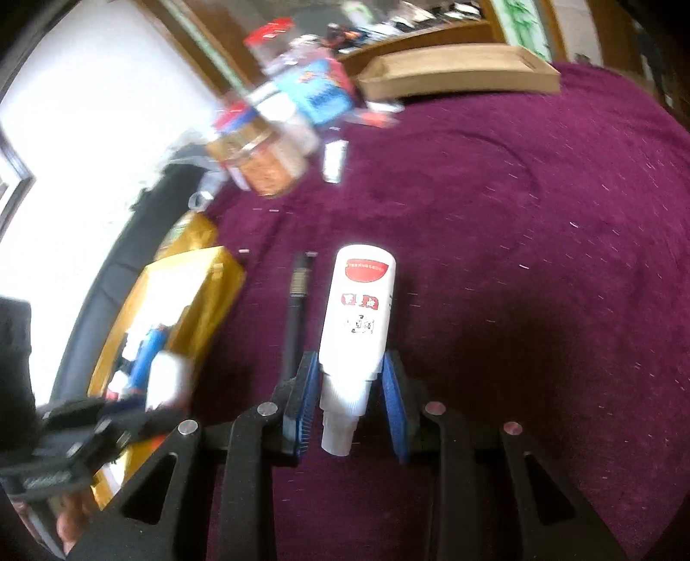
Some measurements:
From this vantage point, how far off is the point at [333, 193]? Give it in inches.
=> 10.5 inches
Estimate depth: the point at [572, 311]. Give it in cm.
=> 10.2 centimetres
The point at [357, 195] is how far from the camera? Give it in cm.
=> 24.4 centimetres
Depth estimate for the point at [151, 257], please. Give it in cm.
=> 98.5 centimetres
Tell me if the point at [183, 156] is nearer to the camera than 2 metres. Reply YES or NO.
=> YES
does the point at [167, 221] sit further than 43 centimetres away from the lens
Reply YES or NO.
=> YES
